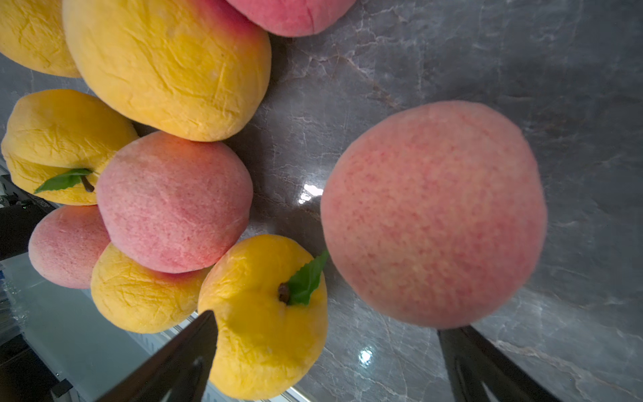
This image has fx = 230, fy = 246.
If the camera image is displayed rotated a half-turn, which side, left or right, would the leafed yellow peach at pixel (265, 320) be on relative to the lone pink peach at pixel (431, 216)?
right
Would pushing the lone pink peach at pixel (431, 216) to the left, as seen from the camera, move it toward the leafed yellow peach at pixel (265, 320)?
yes
